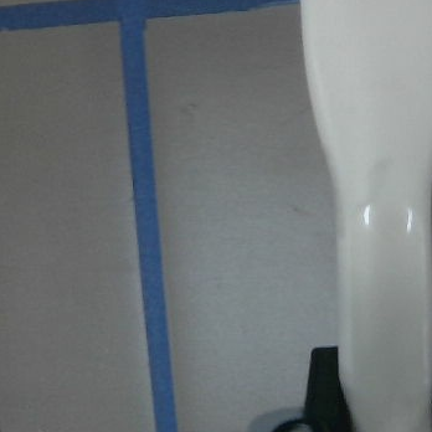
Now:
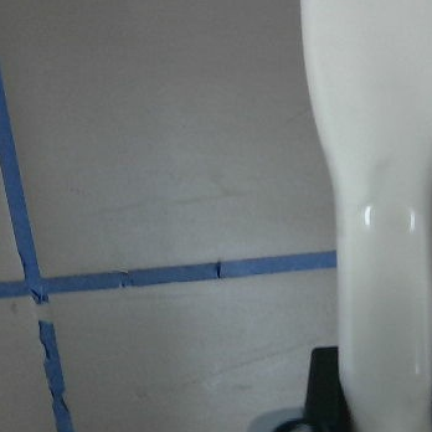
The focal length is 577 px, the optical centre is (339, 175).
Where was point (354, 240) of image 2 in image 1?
moved
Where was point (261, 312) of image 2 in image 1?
out of view
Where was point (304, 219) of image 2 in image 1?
out of view
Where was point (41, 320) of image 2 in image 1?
out of view
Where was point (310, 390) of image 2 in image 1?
on the gripper
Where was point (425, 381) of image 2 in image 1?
moved
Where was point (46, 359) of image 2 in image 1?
out of view
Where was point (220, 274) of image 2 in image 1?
out of view
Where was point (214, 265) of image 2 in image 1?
out of view
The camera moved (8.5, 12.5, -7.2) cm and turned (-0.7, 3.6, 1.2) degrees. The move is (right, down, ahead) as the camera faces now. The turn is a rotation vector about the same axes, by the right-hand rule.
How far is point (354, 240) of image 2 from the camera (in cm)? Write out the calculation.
In image 1: it moved, so can't triangulate
Depth ~ 13.5 cm
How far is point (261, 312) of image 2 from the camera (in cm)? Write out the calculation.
In image 1: out of view, so can't triangulate
Depth ~ 34.4 cm
